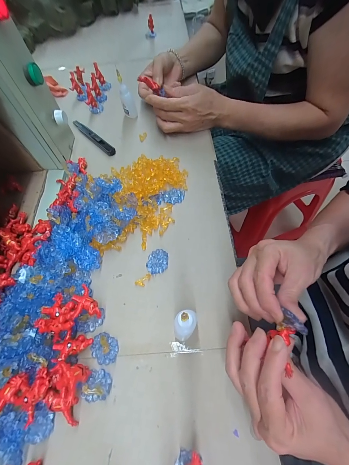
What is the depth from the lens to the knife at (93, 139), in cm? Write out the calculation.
Opposite edges: (73, 121), (114, 154)
Real span parallel to the image plane ≈ 11.4 cm
Apparent span = √((114 − 73)² + (154 − 121)²) = 53 px
Focal length ≈ 220 px
Depth = focal length × real span ÷ apparent span = 220 × 11.4 ÷ 53 = 47.3 cm
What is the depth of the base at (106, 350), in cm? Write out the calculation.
Opposite edges: (104, 332), (104, 365)
Real span parallel to the image plane ≈ 4.1 cm
Apparent span = 365 − 332 = 33 px
Depth = focal length × real span ÷ apparent span = 220 × 4.1 ÷ 33 = 27.3 cm
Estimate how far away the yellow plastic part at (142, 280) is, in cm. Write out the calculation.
Opposite edges: (135, 285), (151, 274)
Real span parallel to the image plane ≈ 2.7 cm
Apparent span = √((151 − 135)² + (285 − 274)²) = 19 px
Depth = focal length × real span ÷ apparent span = 220 × 2.7 ÷ 19 = 31.3 cm
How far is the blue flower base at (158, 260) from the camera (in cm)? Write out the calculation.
Opposite edges: (156, 249), (156, 274)
Real span parallel to the image plane ≈ 3.7 cm
Apparent span = 274 − 249 = 25 px
Depth = focal length × real span ÷ apparent span = 220 × 3.7 ÷ 25 = 32.6 cm
